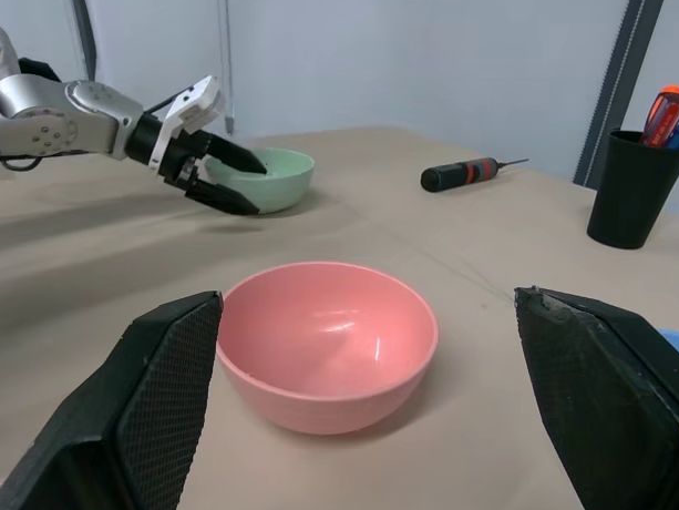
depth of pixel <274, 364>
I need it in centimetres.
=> 28.2 centimetres
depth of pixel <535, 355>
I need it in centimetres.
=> 9.2 centimetres
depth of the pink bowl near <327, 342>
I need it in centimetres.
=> 30.5 centimetres
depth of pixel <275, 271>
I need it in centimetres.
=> 30.2 centimetres
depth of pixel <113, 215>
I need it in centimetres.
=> 48.0 centimetres
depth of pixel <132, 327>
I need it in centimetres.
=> 7.5 centimetres
